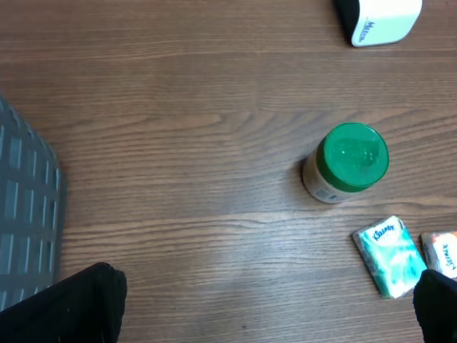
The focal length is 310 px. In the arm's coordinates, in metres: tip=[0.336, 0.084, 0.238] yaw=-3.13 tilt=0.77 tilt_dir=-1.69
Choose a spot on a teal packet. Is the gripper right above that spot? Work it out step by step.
Teal packet: at (391, 255)
Spot straight below the gripper: (237, 273)
Gap right in the image ≈ 0.161 m
Gap up in the image ≈ 0.018 m
Image right, in the arm's axes = (cos(yaw), sin(yaw)) = (cos(-3.13), sin(-3.13)) = (-1.000, -0.012)
Image up, in the arm's axes = (-sin(yaw), cos(yaw)) = (0.012, -1.000)
Move = gap right × image right + gap up × image up = 0.161 × (-1.000, -0.012) + 0.018 × (0.012, -1.000) = (-0.161, -0.020) m
New position = tip + move = (0.336, 0.084) + (-0.161, -0.020) = (0.175, 0.064) m
Distance to move = √((-0.161)² + (-0.020)²) = 0.162 m
Lined up (within 0.02 m)? 0.162 ≥ 0.02, so no
